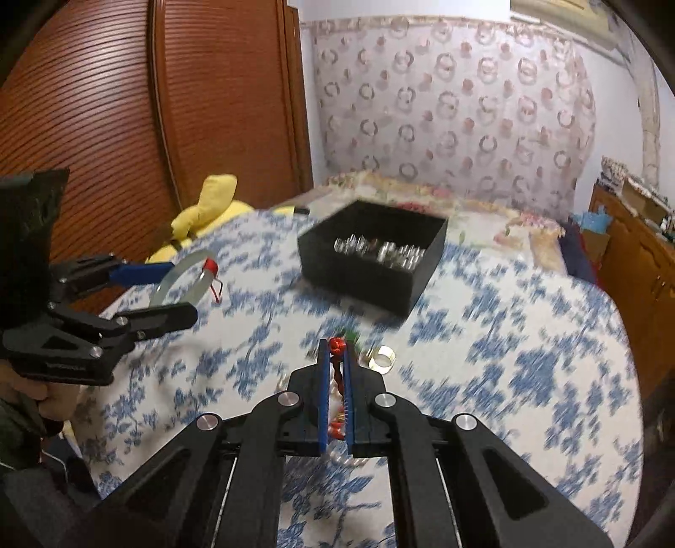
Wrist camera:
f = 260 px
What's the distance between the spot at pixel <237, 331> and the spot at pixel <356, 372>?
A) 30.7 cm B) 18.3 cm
B
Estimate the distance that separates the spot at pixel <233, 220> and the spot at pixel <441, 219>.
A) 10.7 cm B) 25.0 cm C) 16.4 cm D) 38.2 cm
D
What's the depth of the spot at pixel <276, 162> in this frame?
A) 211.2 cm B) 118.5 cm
B
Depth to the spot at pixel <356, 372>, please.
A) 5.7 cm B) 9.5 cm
B
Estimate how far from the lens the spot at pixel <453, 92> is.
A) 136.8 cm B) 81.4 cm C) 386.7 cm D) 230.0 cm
A
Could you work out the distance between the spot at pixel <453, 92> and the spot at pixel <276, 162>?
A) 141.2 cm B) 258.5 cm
A
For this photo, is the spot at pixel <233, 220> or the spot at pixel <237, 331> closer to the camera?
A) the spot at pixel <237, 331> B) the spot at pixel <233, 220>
A
